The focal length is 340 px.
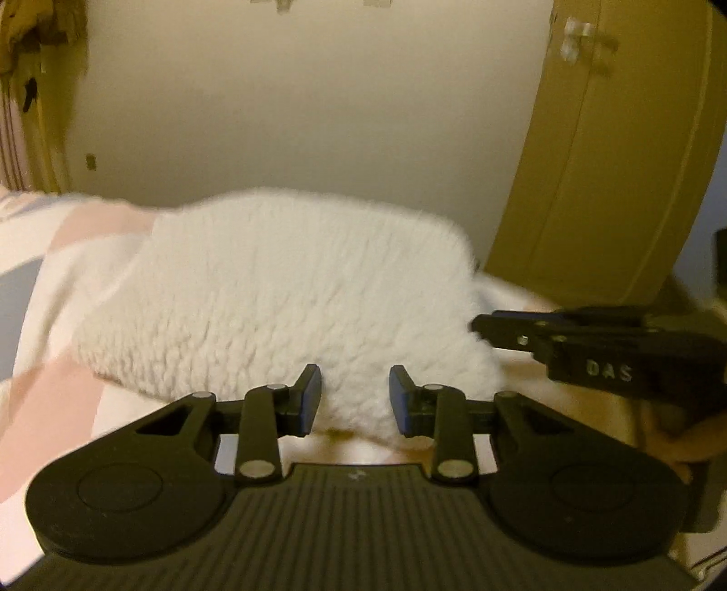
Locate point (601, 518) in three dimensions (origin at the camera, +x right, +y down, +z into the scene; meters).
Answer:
(0.043, 0.040, 0.038)

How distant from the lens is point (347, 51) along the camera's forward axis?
0.926 meters

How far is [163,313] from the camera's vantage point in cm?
19.6

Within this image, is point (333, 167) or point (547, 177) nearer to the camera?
point (547, 177)

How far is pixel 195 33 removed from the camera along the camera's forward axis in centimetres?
88.9

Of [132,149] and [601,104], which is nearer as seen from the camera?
[601,104]

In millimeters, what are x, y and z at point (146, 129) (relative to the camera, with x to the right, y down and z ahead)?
(-929, -707, 1155)

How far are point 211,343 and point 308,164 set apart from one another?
3.797 feet

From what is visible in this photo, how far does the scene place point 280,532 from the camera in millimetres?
45

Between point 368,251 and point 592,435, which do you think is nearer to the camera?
point 592,435

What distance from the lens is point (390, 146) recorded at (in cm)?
113.5

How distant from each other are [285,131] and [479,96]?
0.704 m

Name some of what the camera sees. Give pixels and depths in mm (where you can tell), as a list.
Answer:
- white fleecy garment (282, 291): 215 mm
- bed cover (68, 396)

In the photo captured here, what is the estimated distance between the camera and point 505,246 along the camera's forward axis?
39.05 inches

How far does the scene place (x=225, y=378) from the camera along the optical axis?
0.571 feet

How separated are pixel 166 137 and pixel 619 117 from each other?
5.452ft

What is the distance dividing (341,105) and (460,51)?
17.91 inches

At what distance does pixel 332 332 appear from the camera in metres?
0.193
